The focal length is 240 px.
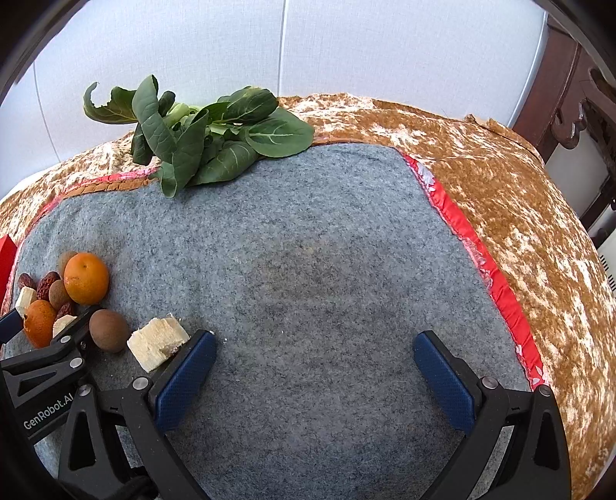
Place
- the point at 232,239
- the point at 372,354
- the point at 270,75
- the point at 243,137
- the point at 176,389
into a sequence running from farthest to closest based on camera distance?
1. the point at 270,75
2. the point at 243,137
3. the point at 232,239
4. the point at 372,354
5. the point at 176,389

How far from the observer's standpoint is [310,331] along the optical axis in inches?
4.18

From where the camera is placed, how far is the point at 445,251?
12.7 cm

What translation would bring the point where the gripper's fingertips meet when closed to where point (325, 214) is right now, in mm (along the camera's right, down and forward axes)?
(5, -66, 5)

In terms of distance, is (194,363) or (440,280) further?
(440,280)

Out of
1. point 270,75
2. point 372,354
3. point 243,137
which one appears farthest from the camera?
point 270,75

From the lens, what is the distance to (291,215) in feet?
0.44

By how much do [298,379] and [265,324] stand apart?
0.03 metres

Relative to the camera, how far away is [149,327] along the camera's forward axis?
0.09 m

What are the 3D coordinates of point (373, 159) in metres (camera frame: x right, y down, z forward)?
(0.043, -0.077, 0.156)

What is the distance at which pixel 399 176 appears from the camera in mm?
151

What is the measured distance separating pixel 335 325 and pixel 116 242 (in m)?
0.15

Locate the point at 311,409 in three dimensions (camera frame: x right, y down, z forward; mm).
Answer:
(-1, 58, 83)

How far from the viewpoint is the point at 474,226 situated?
0.464 feet

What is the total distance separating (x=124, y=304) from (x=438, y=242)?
0.19m

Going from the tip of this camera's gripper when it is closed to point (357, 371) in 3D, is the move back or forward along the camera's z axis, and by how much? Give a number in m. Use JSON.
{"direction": "back", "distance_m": 0.034}

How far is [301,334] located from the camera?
105 mm

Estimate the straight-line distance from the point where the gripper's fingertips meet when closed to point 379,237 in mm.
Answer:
63

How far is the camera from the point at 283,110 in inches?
6.70

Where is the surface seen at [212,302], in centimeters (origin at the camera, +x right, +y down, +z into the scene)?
(-5.1, 1.9, 10.9)

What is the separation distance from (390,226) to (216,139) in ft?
0.42

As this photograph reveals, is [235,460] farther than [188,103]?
No

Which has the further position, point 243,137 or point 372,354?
point 243,137

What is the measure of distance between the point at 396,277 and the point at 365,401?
0.214ft

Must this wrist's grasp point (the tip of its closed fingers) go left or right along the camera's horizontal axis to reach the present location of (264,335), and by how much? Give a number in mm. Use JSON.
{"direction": "left", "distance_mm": 24}

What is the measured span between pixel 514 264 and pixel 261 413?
180 millimetres

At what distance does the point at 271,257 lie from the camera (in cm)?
12.1
